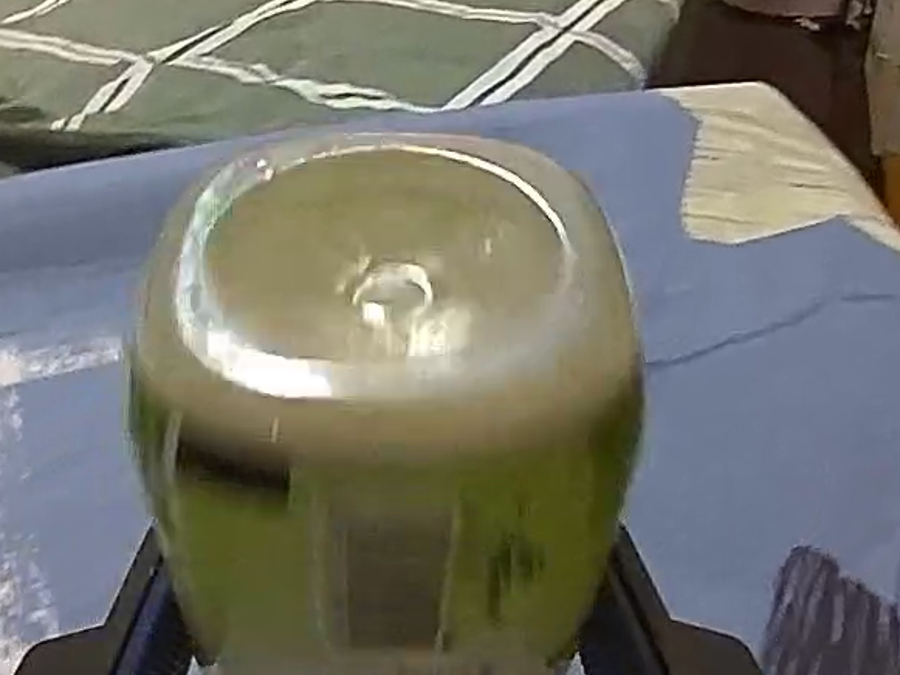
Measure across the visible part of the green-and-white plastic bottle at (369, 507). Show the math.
Actual size ≈ 4.5 cm
Edges: (149, 507), (623, 507)
Apparent size = 623 - 149 = 474 px
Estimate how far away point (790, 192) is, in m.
0.379
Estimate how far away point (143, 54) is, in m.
0.997
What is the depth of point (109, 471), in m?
0.279
